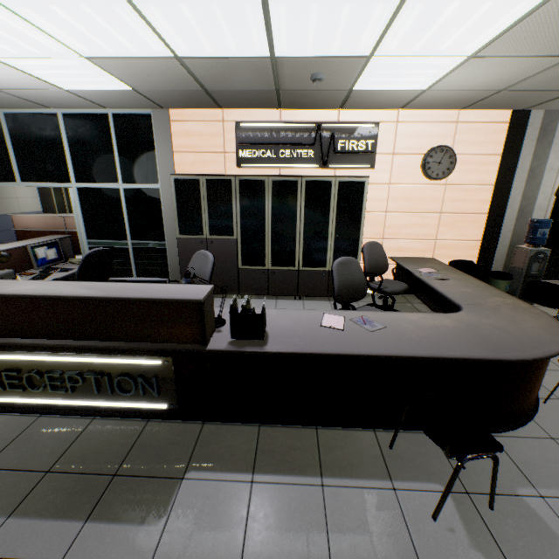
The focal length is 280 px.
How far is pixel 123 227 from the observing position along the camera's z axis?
5559 mm

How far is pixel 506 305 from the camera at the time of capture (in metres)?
3.16

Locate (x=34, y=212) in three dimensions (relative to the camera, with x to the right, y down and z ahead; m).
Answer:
(-8.83, -2.41, 10.07)

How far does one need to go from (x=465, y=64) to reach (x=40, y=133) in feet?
21.9

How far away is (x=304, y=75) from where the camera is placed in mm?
3338

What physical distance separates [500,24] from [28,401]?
5.14m

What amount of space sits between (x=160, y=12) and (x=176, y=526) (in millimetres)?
3645

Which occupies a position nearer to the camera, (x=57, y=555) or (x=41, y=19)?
(x=57, y=555)

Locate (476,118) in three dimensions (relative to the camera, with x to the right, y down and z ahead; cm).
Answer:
(332, -272, 471)

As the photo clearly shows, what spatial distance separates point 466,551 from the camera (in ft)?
5.33

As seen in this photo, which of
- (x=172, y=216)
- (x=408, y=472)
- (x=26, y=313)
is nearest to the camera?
(x=408, y=472)

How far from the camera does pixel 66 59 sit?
3.01 metres

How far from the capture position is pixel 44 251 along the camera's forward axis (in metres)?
4.11

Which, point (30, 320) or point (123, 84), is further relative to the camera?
point (123, 84)

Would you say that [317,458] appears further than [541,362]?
No

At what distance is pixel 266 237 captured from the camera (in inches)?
194

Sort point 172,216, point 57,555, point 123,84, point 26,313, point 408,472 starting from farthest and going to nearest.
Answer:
point 172,216 → point 123,84 → point 26,313 → point 408,472 → point 57,555

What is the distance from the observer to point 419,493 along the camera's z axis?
1.94 m

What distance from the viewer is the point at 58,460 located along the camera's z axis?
2.13 m

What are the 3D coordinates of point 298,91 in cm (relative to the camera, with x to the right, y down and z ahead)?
(26, -261, 387)

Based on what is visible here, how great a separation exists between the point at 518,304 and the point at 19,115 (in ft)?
27.1

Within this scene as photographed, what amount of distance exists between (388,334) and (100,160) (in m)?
5.75

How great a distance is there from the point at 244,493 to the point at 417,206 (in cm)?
514
